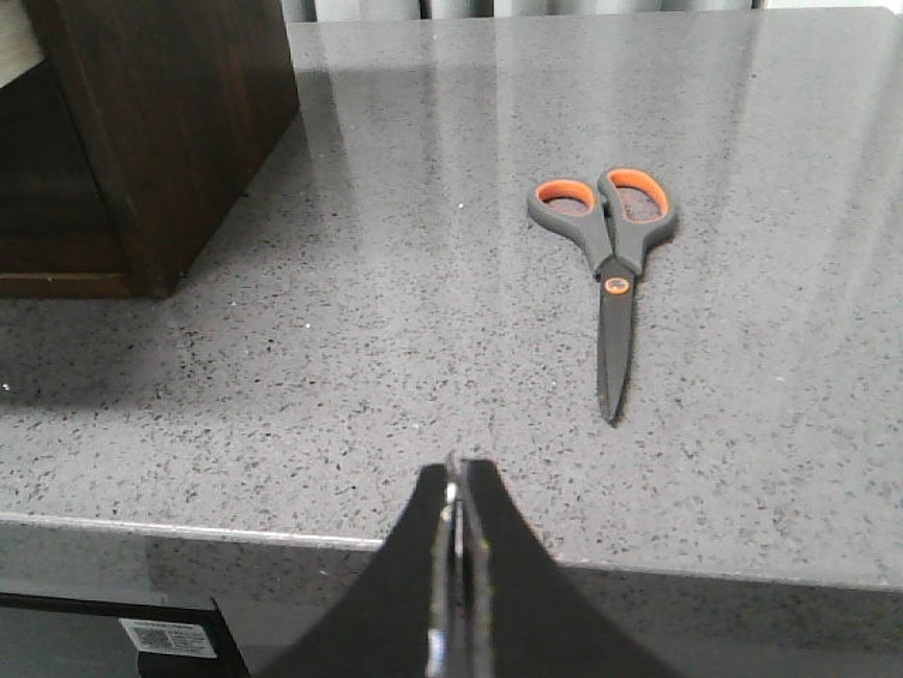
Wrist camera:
Before grasping the scissors at (618, 218), should you move the gripper right? Write 1 for yes and 0 for no.
1

How far does the hand have to reach forward to get level with the scissors at (618, 218) in millimeters? Roughly is fine. Leave out the unit.
263

